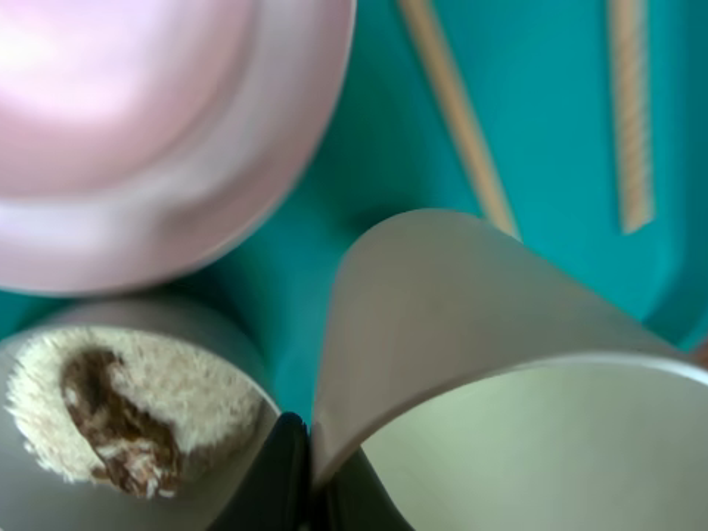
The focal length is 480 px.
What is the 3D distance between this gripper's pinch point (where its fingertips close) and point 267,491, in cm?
3.3

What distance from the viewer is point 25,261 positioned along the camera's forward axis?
150 mm

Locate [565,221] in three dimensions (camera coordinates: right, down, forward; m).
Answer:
(0.081, -0.017, 0.192)

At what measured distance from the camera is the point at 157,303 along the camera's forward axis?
0.168m

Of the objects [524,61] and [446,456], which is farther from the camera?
[524,61]

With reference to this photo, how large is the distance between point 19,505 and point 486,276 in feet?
0.635

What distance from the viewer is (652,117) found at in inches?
6.99

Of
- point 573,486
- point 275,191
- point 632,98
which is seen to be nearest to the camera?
point 573,486

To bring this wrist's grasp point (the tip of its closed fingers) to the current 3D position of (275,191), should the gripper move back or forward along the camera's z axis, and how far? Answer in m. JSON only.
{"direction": "forward", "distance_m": 0.053}

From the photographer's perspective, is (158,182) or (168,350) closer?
(158,182)

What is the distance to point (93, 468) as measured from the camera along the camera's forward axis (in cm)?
18.9

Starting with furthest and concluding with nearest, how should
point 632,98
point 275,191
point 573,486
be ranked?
point 632,98, point 275,191, point 573,486

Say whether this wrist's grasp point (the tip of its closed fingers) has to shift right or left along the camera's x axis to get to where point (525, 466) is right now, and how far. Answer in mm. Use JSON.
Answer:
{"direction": "right", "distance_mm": 51}

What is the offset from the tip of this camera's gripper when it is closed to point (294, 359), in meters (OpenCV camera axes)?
(-0.017, 0.006, 0.109)

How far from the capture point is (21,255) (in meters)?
0.150

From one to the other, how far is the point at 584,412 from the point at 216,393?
136 mm

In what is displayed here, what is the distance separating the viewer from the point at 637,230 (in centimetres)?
19.8

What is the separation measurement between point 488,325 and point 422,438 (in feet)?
0.213

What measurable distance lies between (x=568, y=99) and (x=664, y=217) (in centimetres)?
6.7

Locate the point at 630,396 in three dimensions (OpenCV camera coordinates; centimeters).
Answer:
(5.6, 2.7, 10.2)

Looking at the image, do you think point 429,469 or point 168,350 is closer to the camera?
point 429,469

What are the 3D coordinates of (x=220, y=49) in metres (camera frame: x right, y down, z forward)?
(-0.040, -0.064, 0.140)

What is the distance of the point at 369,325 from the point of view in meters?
0.095

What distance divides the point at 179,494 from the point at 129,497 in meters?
0.021

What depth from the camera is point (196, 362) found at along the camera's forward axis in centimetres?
18.3

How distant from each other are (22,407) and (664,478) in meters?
0.202

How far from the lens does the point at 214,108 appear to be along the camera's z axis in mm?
146
